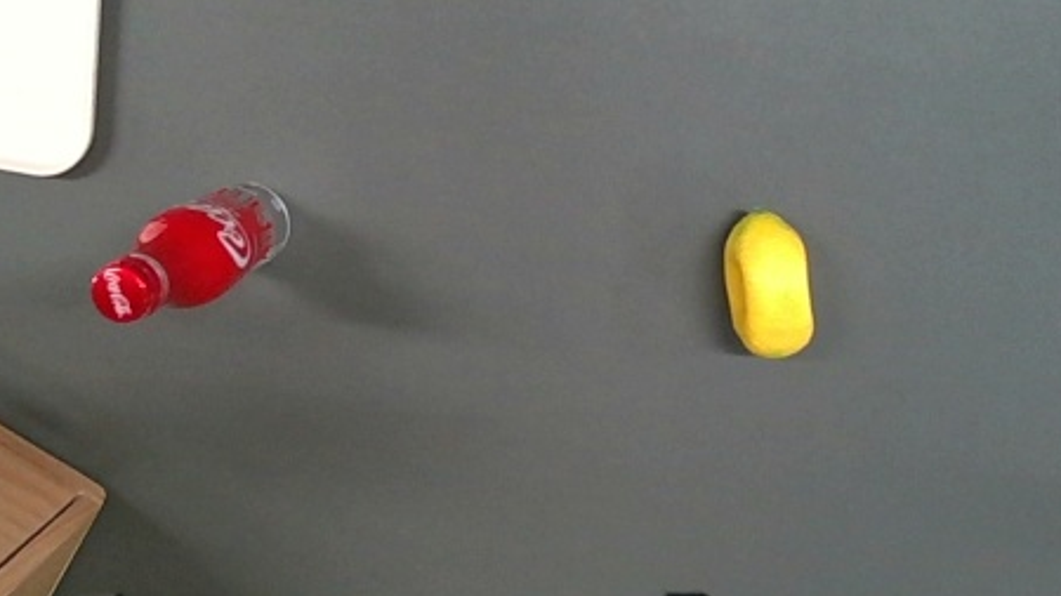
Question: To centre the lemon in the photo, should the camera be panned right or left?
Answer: right

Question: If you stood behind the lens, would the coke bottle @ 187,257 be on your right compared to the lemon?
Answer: no

